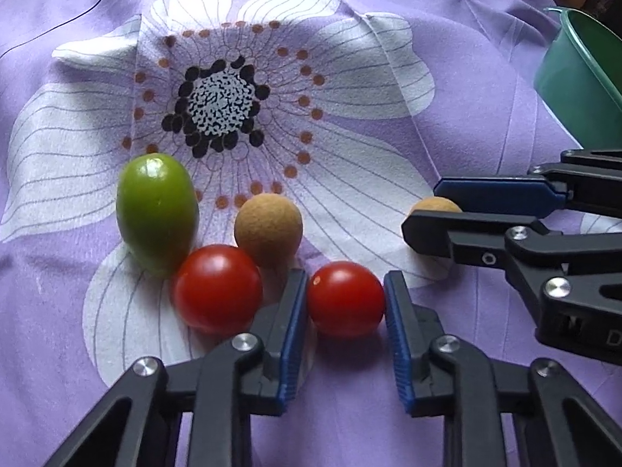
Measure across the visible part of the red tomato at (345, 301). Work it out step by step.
Actual span ≈ 2.7 cm
Edge pixels: (345, 261), (345, 339)
Span in the image = 339 − 261 = 78 px
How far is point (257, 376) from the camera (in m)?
0.069
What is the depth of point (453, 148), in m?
0.166
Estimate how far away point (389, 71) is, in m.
0.165
